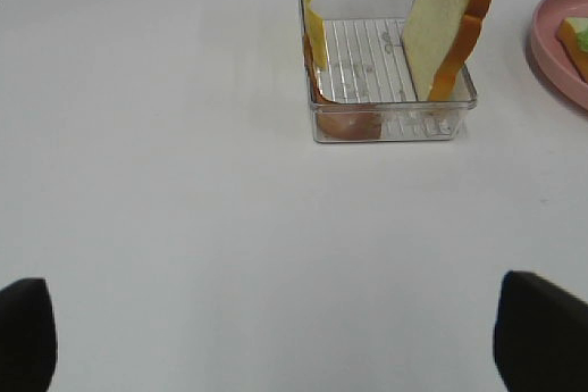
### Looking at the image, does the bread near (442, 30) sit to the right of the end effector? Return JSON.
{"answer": true}

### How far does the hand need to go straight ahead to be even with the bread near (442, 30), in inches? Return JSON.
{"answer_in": 14.5}

